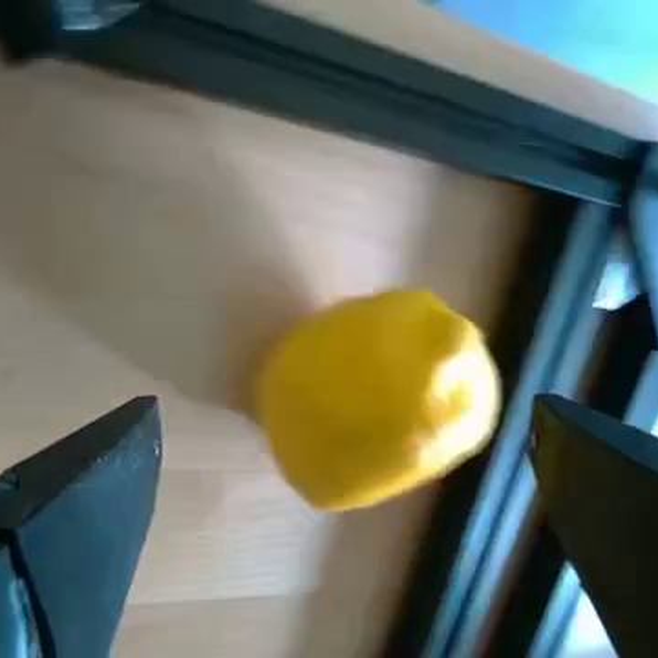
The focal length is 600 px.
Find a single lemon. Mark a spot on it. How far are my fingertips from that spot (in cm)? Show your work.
Where the fingertips would meet: pixel (343, 430), depth: about 10.9 cm
Single lemon: pixel (381, 397), depth: about 12.9 cm
Ahead = object depth - fingertip depth = 12.9 - 10.9 = 2.0 cm
Right of the fingertips: about 1.0 cm
Down from the fingertips: about -0.4 cm
Total distance = sqrt(ahead^2 + right^2 + down^2) = sqrt(2.0^2 + 1.0^2 + (-0.4)^2) = 2.3 cm
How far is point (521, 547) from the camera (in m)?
0.221
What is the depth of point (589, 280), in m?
0.182
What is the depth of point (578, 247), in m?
0.177
